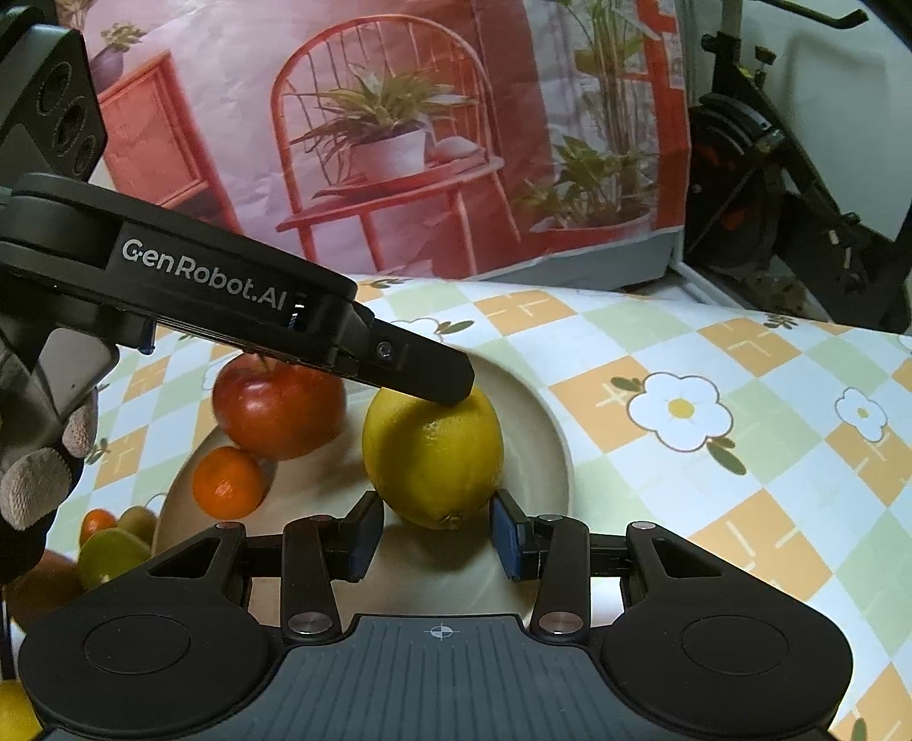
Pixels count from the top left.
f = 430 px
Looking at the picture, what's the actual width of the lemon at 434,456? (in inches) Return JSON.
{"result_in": 1.9}
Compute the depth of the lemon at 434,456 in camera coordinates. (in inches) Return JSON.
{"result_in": 5.1}
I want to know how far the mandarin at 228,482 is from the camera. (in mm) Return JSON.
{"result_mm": 184}
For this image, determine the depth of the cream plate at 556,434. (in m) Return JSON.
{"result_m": 0.166}
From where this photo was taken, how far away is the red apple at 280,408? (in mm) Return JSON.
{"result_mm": 184}
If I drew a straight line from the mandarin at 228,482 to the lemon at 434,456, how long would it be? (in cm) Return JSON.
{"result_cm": 11.6}
